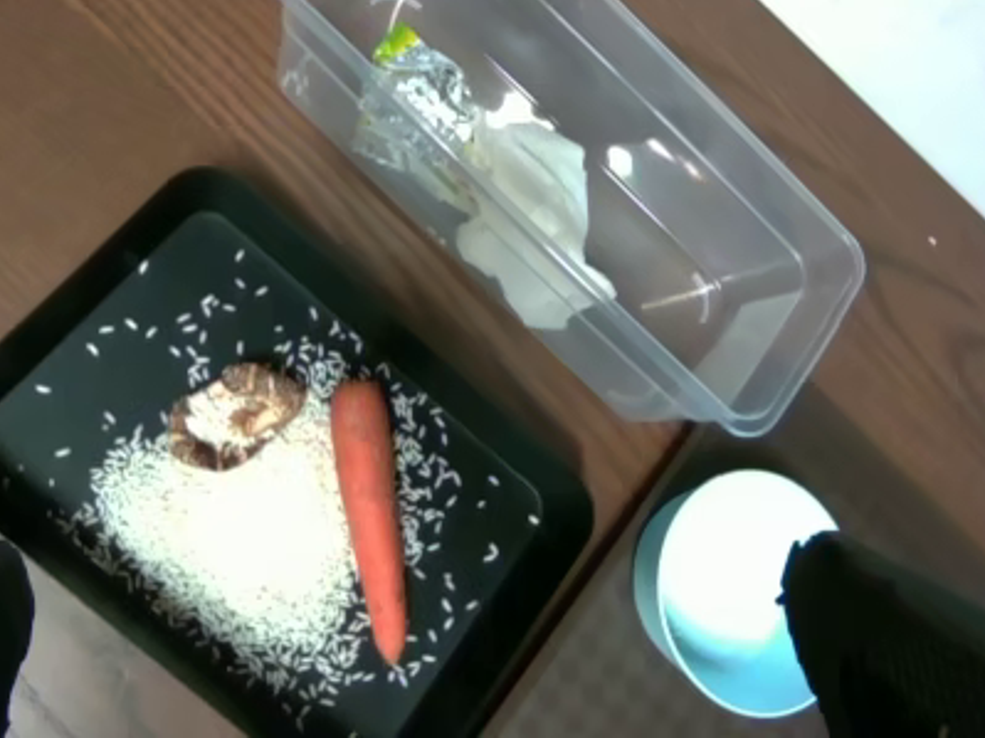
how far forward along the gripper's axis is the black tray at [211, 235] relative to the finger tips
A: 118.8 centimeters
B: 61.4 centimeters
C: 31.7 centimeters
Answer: C
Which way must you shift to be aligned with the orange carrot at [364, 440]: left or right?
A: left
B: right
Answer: A
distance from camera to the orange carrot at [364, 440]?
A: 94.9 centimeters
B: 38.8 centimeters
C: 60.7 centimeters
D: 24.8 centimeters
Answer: B
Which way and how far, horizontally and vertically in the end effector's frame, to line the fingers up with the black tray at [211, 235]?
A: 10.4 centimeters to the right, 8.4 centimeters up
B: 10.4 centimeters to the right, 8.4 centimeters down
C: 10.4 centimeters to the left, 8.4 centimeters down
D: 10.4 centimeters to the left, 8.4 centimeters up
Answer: C
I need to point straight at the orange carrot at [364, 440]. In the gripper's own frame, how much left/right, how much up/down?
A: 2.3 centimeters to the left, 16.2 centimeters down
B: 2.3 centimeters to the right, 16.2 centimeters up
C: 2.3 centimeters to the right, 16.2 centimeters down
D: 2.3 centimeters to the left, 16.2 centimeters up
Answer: A
